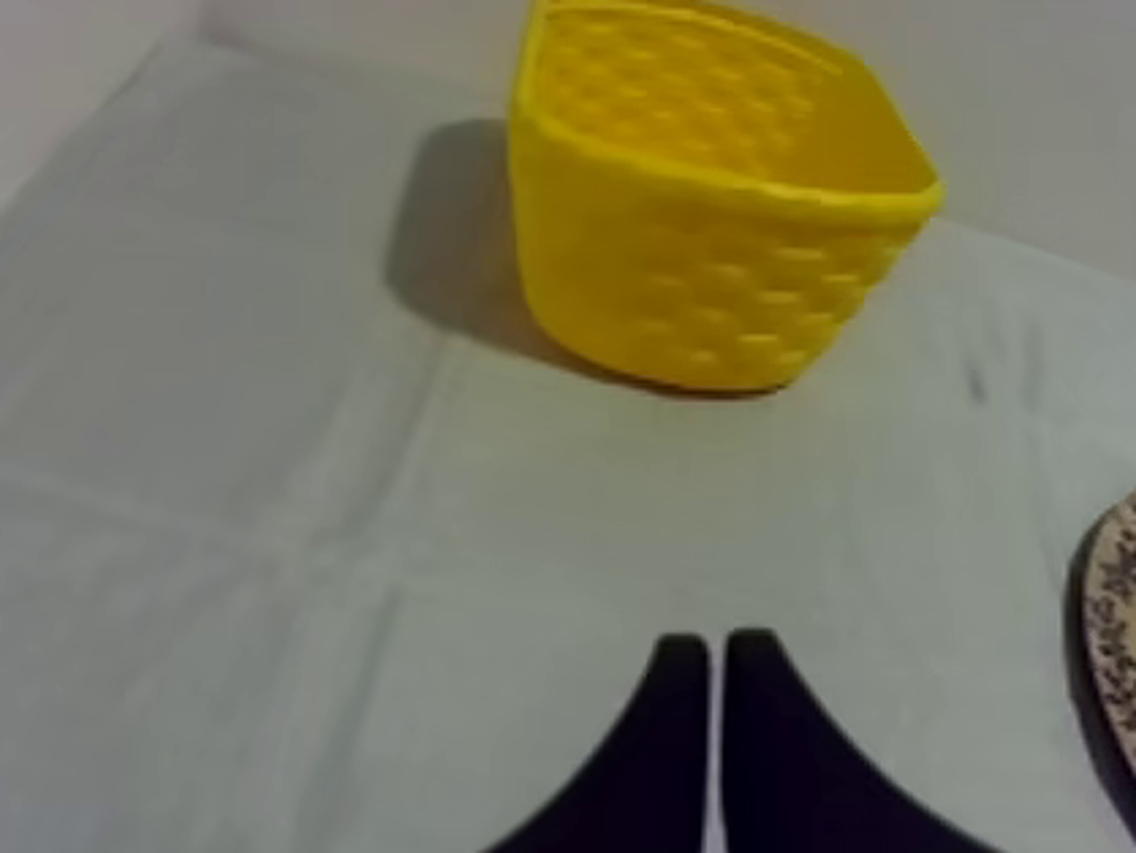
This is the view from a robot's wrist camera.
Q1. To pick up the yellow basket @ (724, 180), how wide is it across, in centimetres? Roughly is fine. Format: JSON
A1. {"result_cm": 17}

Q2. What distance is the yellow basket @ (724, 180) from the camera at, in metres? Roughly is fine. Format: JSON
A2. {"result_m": 0.39}

